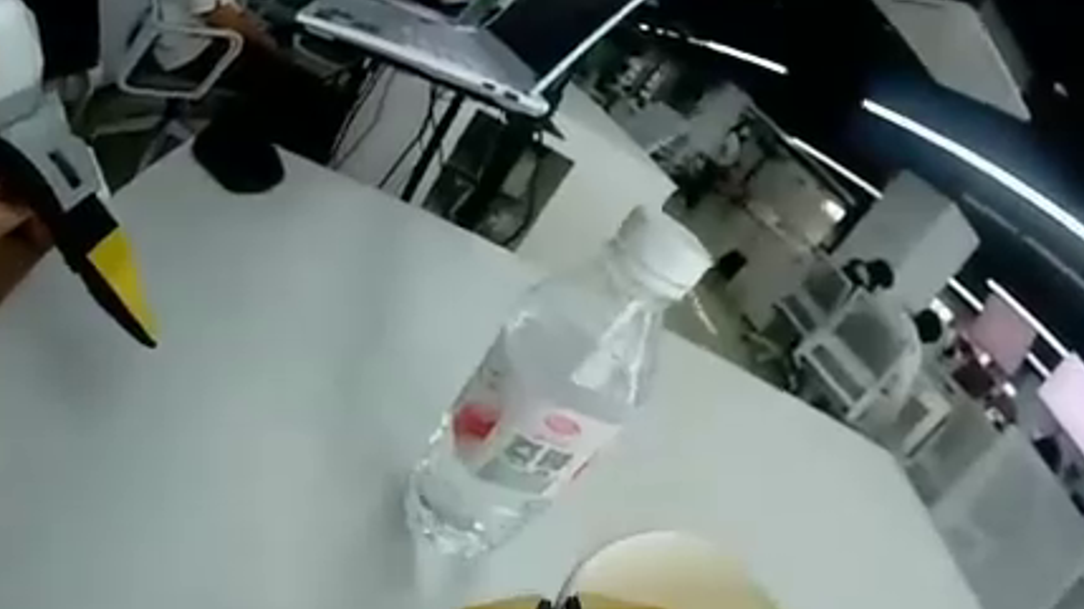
[request] Which of the laptop or the bottle at pixel column 564, row 372 survives longer if the picture is cropped upward from its bottom?
[reply] the laptop
[request] Assuming identical actual sizes, which would cover fewer pixels: the bottle at pixel column 564, row 372 or the laptop?
[reply] the laptop
